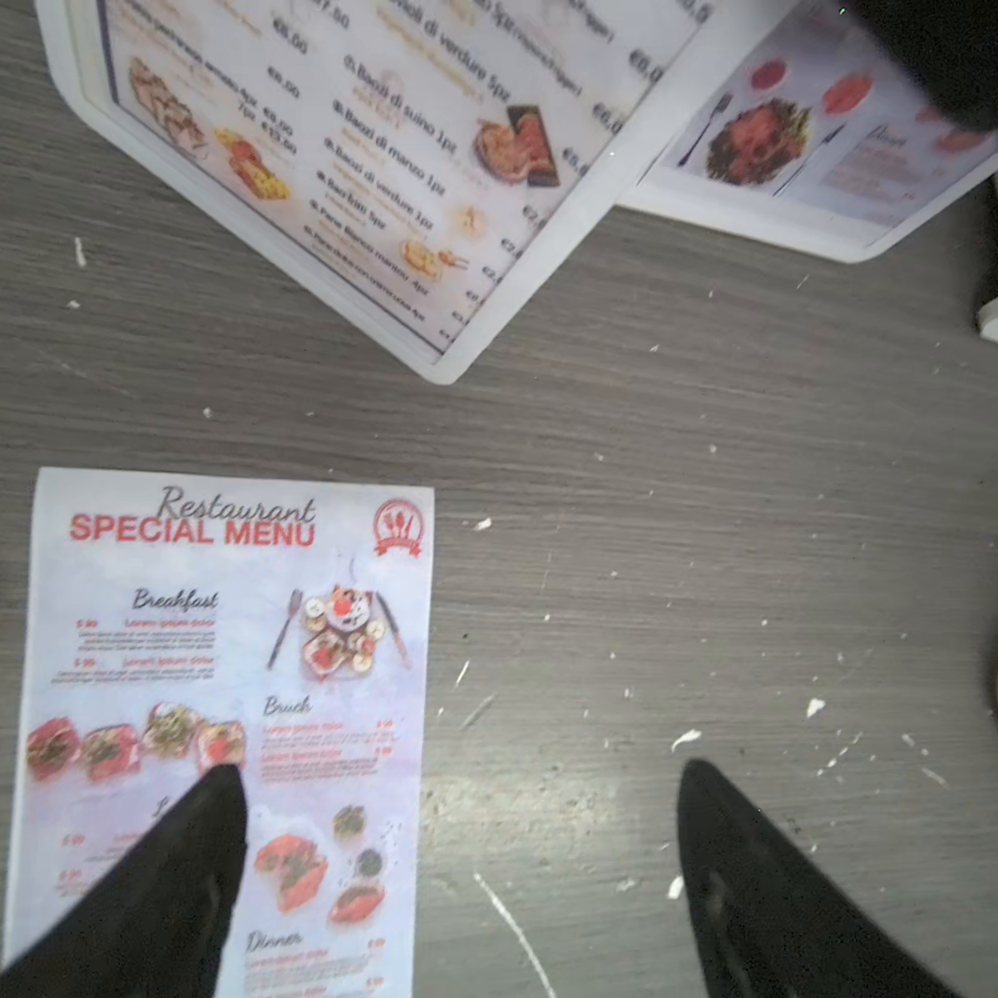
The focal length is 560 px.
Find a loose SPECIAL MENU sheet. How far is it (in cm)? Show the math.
Pixel: (224, 658)
Edges: (19, 726), (422, 747)
Span in pixels = √((422 − 19)² + (747 − 726)²) = 404 px
Actual span ≈ 13.7 cm
Distance = focal length × actual span / span in pixels = 560 × 13.7 / 404 = 19.0 cm
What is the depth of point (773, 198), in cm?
25.4
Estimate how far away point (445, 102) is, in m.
0.14
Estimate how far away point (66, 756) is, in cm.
18.6
